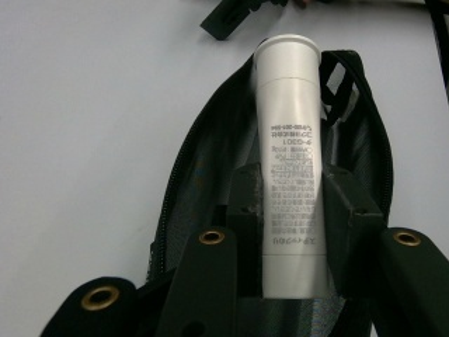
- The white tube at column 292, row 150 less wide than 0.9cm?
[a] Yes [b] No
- [b] No
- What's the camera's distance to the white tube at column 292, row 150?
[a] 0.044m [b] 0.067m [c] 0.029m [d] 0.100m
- [d] 0.100m
